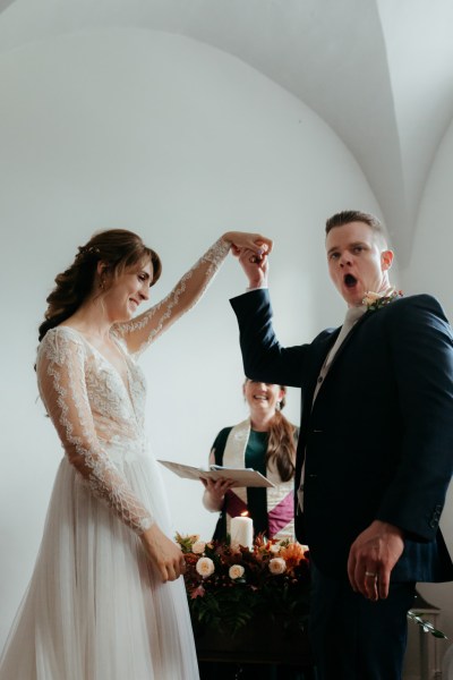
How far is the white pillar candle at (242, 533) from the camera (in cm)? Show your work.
Edge pixels: (241, 516), (242, 547)
Physical size ≈ 12.1 cm
Apparent size = sqrt((242 - 241)^2 + (547 - 516)^2) = 31 px
Focal length ≈ 740 px
Depth = focal length * physical size / apparent size = 740 * 12.1 / 31 = 288.8 cm
